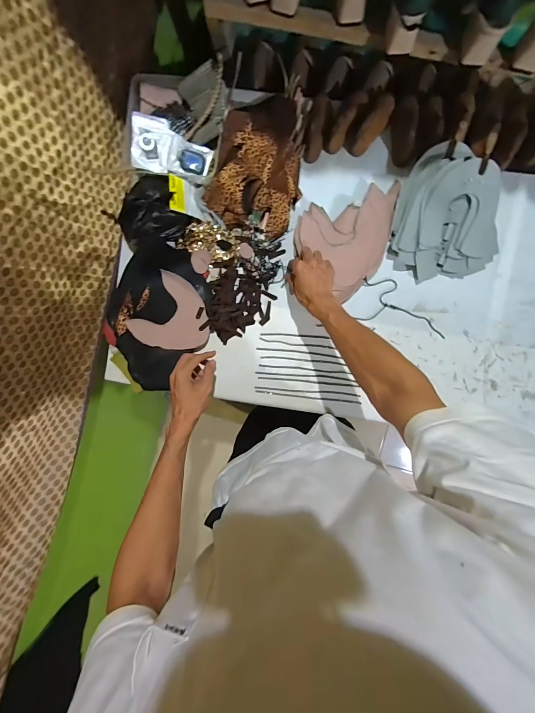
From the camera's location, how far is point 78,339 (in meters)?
0.75

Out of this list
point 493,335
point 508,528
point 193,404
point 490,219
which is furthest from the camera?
point 493,335

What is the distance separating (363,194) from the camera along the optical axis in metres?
0.65

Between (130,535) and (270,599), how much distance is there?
0.26 m

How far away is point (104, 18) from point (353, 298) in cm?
73.5

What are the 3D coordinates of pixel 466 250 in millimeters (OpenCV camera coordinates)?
(411, -219, 621)

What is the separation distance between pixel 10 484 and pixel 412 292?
3.182 feet

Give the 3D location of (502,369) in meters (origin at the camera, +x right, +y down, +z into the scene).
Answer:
(0.518, 0.028, 0.663)

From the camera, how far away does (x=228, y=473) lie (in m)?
0.62

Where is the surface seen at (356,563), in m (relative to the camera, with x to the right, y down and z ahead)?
(0.066, 0.154, 0.224)

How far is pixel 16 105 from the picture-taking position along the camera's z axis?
0.47 meters

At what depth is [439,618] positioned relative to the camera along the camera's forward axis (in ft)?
0.56

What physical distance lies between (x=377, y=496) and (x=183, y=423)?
33.0cm

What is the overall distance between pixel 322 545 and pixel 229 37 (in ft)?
3.33

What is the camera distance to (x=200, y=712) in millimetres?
174

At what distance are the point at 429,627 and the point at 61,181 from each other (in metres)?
0.82

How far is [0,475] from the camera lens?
0.61 meters

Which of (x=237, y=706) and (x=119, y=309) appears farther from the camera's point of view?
(x=119, y=309)

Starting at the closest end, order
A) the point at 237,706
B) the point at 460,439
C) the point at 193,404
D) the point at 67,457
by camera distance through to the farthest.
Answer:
the point at 237,706
the point at 460,439
the point at 193,404
the point at 67,457

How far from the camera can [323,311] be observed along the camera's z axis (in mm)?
534

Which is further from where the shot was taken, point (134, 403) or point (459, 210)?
point (134, 403)

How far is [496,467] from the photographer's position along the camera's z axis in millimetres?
252

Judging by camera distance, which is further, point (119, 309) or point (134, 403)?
point (134, 403)
